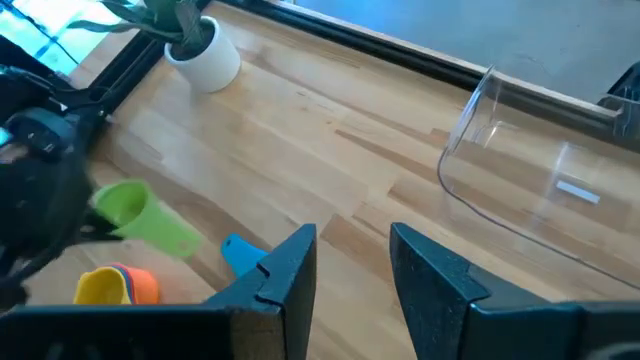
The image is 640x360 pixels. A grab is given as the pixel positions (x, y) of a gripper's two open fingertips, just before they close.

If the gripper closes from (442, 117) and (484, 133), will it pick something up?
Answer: Yes

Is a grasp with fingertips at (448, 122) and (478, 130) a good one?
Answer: Yes

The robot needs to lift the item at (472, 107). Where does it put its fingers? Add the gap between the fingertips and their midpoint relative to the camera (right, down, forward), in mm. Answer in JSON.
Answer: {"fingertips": [[448, 125], [474, 134]], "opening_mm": 28, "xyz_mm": [148, -56, 353]}

